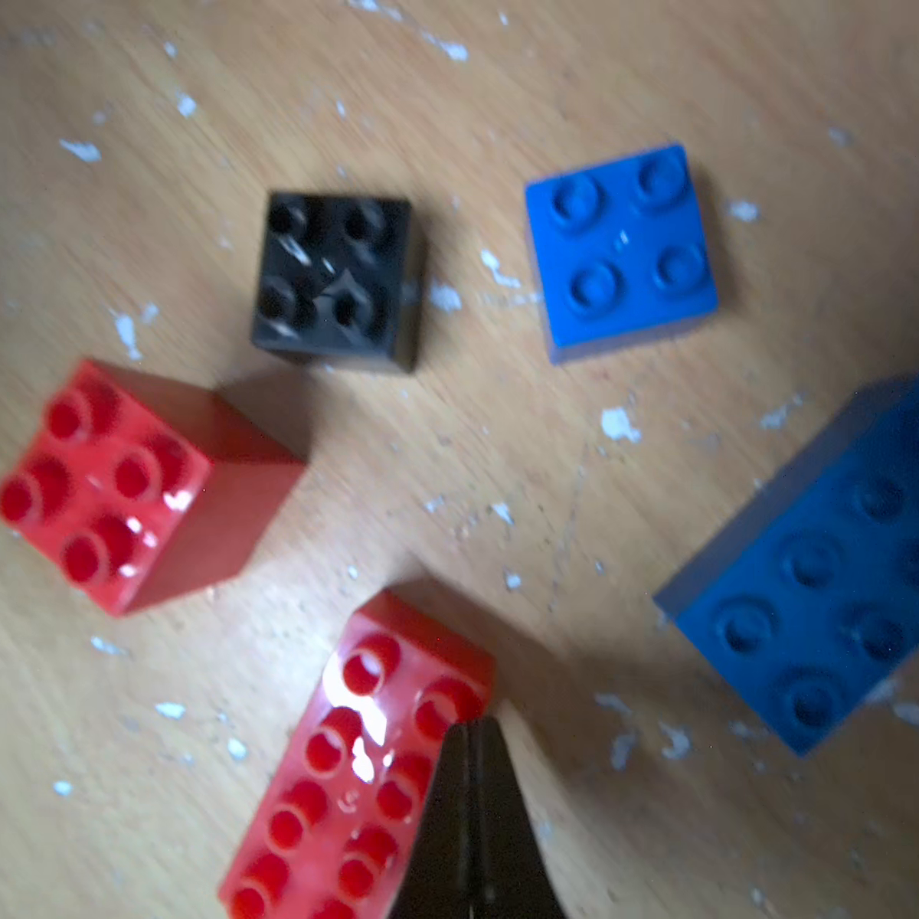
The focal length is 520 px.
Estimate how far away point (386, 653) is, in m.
0.096
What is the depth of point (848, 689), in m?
0.090
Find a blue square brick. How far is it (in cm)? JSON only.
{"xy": [619, 243], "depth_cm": 9.7}
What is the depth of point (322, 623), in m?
0.122
